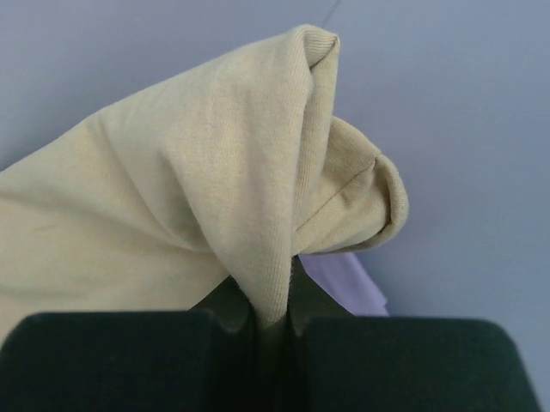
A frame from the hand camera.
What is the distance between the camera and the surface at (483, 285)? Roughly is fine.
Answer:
22 centimetres
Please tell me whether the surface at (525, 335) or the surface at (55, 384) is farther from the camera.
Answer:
the surface at (525, 335)
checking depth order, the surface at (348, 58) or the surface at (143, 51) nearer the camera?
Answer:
the surface at (143, 51)
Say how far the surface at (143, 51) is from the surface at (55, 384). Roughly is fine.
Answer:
18 centimetres
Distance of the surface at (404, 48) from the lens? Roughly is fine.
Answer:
19 centimetres
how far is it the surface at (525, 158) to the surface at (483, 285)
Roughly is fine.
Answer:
9 centimetres
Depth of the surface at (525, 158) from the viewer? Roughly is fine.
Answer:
17 centimetres
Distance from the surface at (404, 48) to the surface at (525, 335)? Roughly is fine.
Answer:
20 centimetres
